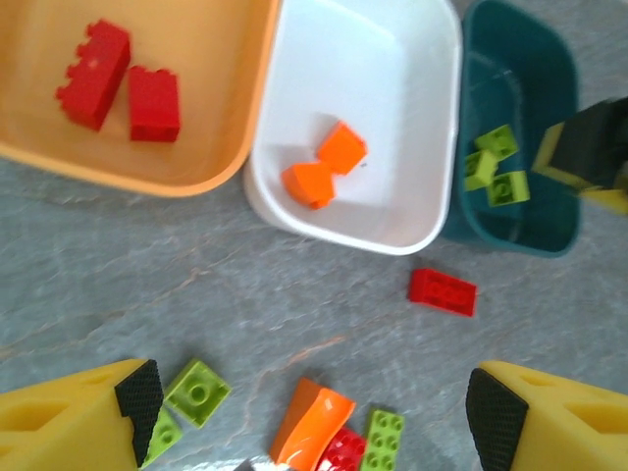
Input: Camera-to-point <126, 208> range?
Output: Approx. 271 millimetres
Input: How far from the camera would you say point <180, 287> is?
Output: Approx. 280 millimetres
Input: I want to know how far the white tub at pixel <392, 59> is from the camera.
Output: Approx. 384 millimetres
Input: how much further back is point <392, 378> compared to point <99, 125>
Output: Approx. 87 millimetres
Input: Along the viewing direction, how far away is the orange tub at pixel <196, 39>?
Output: Approx. 303 millimetres
